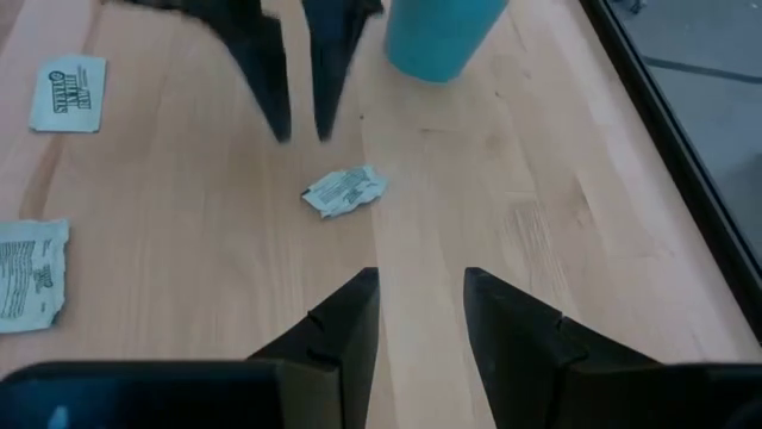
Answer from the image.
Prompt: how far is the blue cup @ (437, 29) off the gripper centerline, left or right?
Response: 3.0 cm right.

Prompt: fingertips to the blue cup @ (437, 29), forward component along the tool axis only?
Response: Around 21.9 cm.

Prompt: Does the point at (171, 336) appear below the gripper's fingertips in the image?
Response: Yes.

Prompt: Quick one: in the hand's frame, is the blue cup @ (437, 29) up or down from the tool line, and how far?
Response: 8.6 cm up.

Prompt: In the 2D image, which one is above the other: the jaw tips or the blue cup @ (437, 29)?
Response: The blue cup @ (437, 29).

